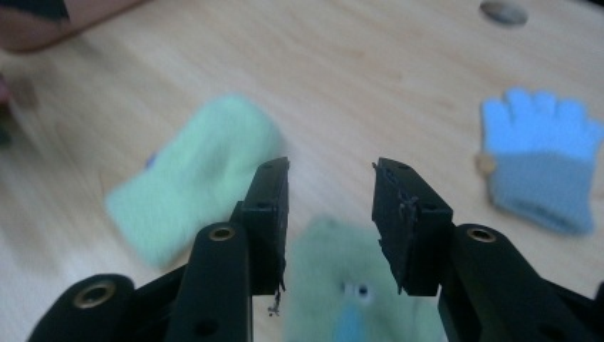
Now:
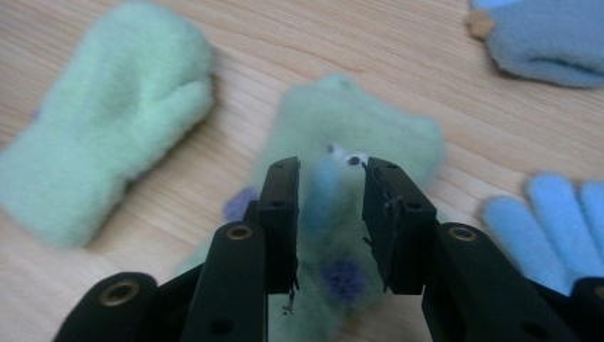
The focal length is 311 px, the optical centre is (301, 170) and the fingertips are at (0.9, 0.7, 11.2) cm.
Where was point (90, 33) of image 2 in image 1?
[203, 113]
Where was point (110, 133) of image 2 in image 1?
[201, 190]
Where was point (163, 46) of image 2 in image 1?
[252, 137]
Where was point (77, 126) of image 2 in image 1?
[180, 180]
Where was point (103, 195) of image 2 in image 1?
[188, 234]
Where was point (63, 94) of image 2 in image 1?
[174, 152]
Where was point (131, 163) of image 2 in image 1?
[211, 215]
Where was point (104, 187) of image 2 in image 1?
[190, 228]
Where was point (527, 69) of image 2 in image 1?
[515, 209]
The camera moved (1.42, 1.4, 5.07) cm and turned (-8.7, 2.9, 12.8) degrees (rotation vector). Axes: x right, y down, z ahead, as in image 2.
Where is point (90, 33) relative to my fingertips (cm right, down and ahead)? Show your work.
Match in image 1: (203, 113)
Lens distortion: small
Without the rotation = (203, 113) rotated by (8.7, -2.9, -12.8) degrees = (165, 88)
Shift in x = 165 - 90 = 75 px
Pixels from centre = 165 - 301 = -136 px
Depth = (focal length * move right - pixels from centre * move ahead) / shift = (311 * 1.42 - (-136) * 5.07) / 75 = (441.62 - (-689.52)) / 75 = 1131.14 / 75 = 15.1 cm
Right of the camera: about -10.4 cm
Down from the camera: about -6.7 cm
From the fingertips = (right, down, depth) - fingertips = (-10.4, -6.7, 15.1) - (0.9, 0.7, 11.2) = (-11.3, -7.4, 3.9) cm
Between the fingers? no
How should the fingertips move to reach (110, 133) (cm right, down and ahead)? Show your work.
Match in image 1: (201, 190)
Lens distortion: small
Without the rotation = (201, 190) rotated by (8.7, -2.9, -12.8) degrees = (186, 167)
Shift in x = 186 - 110 = 76 px
Pixels from centre = 186 - 301 = -115 px
Depth = (focal length * move right - pixels from centre * move ahead) / shift = (311 * 1.42 - (-115) * 5.07) / 76 = (441.62 - (-583.05)) / 76 = 1024.67 / 76 = 13.5 cm
Right of the camera = (x - centre x) * depth / focal length = (110 - 301) * 13.5 / 311 = -8.3 cm
Down from the camera = (y - centre y) * depth / focal length = (133 - 170) * 13.5 / 311 = -1.6 cm
From the fingertips = (right, down, depth) - fingertips = (-8.3, -1.6, 13.5) - (0.9, 0.7, 11.2) = (-9.2, -2.3, 2.3) cm
Between the fingers? no
